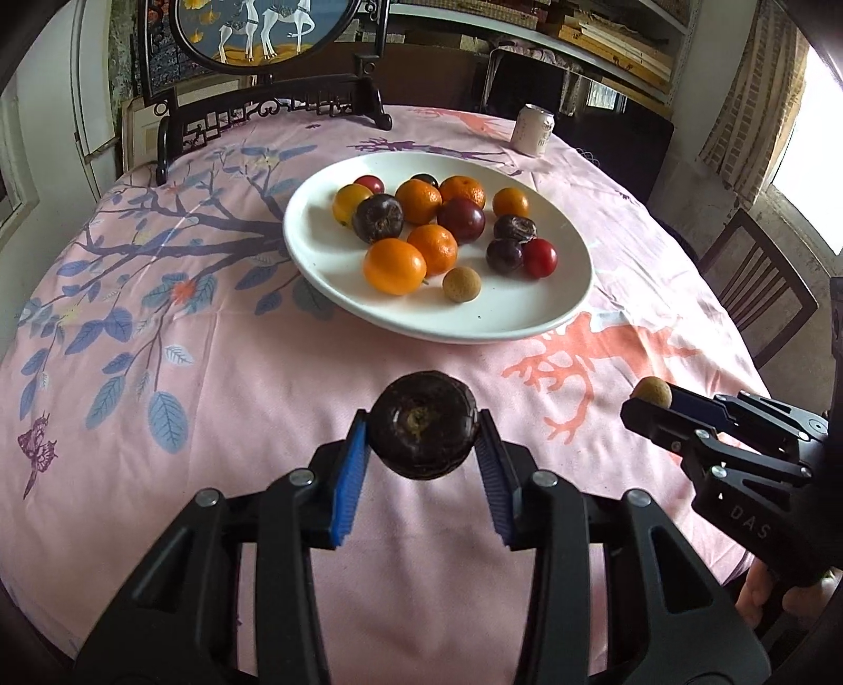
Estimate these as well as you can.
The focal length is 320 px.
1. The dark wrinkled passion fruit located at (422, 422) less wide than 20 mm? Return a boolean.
false
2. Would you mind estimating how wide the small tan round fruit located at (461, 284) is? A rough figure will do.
26 mm
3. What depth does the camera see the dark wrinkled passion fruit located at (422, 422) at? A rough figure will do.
110 mm
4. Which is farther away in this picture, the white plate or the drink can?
the drink can
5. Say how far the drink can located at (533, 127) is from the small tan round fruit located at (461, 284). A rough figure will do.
425 mm
